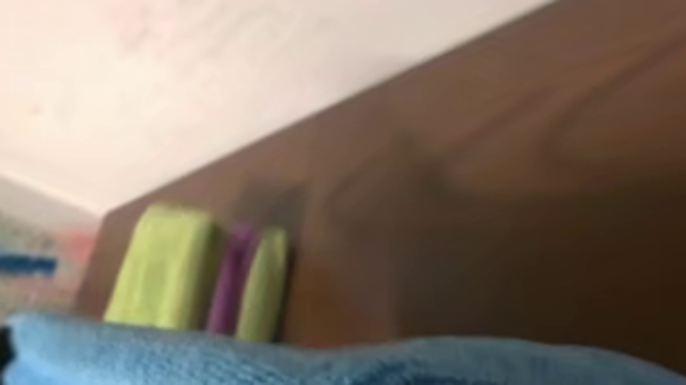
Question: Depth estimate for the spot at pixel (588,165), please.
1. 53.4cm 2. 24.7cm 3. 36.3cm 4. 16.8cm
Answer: 3.

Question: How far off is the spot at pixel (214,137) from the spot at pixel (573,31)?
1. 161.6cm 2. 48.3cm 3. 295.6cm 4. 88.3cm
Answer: 2.

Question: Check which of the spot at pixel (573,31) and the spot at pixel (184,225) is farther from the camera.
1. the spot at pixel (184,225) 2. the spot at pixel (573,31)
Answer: 1.

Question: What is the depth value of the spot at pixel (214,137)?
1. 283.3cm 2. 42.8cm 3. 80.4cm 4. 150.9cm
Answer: 3.

